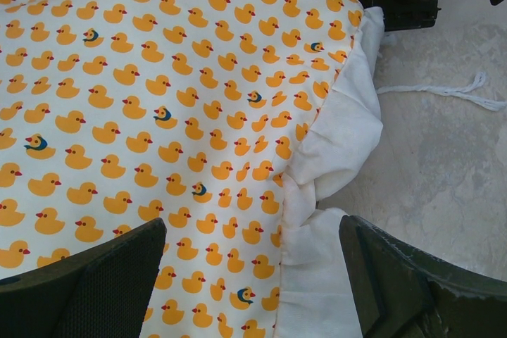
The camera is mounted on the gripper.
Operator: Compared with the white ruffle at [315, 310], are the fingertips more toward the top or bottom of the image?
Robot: top
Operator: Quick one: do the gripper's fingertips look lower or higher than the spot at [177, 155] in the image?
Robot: lower
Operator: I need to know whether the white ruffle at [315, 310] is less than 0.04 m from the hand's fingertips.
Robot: no
